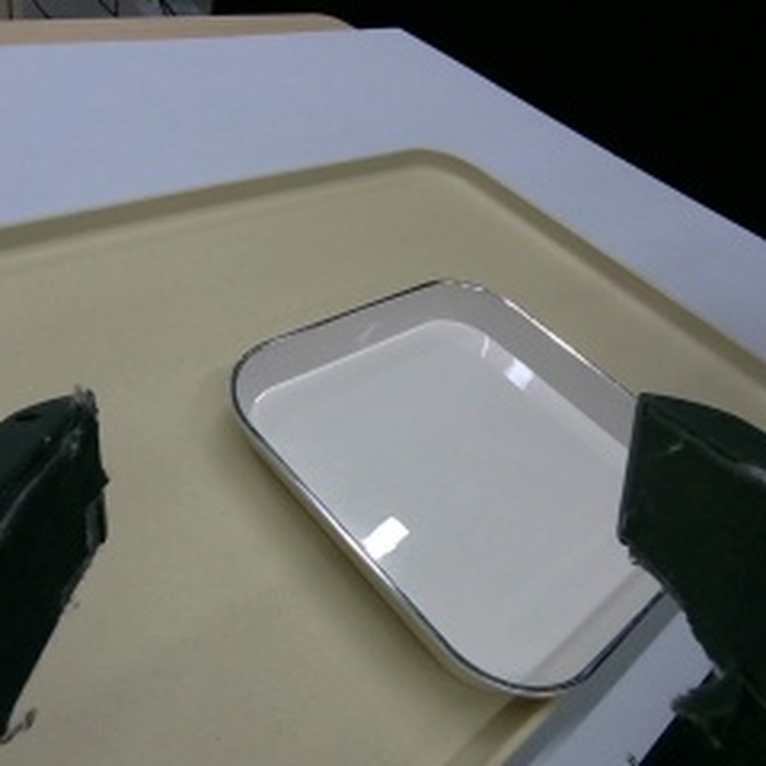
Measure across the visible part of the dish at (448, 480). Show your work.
True size ≈ 15.7 cm
Edges: (348, 314), (627, 630)
Size in pixels = √((627 - 348)² + (630 - 314)²) = 422 px
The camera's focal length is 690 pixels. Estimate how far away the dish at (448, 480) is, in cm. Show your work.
Distance from the camera = focal length · true size / size in pixels = 690 · 15.7 / 422 = 25.7 cm
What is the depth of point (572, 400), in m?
0.308
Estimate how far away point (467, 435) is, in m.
0.277
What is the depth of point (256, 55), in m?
0.533
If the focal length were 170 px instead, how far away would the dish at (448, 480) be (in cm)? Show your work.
Distance from the camera = focal length · true size / size in pixels = 170 · 15.7 / 422 = 6.3 cm
